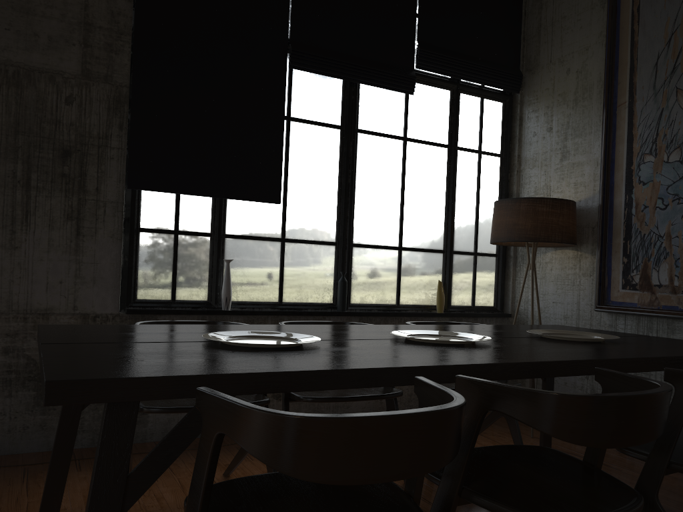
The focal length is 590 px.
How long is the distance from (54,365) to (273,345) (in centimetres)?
86

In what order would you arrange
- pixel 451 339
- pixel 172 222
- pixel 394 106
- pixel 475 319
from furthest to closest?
pixel 475 319
pixel 394 106
pixel 172 222
pixel 451 339

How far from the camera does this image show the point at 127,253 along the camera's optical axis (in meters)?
4.42

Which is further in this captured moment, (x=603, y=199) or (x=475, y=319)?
(x=475, y=319)

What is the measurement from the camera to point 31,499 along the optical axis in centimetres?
327

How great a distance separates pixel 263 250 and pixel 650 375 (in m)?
3.30

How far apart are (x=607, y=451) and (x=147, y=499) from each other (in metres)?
3.52

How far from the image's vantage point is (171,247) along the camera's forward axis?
4.59m

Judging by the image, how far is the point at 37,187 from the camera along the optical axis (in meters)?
4.06

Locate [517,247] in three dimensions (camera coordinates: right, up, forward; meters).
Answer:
(1.82, 0.29, 6.10)

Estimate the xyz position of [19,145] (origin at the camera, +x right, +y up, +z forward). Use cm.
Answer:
(-219, 88, 401)

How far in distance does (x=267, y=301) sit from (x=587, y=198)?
3.02m

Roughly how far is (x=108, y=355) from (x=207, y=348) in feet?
1.33

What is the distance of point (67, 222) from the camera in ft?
13.6

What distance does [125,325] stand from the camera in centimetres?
313

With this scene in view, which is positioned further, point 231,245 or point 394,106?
point 394,106

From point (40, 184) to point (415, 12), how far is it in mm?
3604

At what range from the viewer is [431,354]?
250 cm

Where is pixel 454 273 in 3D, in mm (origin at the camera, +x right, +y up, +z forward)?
(1125, 14, 5885)

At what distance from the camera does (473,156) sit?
5.97 metres

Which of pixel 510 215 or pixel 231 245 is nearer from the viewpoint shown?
pixel 231 245

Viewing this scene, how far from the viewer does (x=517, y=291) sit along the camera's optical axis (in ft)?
20.0

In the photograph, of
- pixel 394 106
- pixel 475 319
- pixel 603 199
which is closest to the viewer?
pixel 603 199
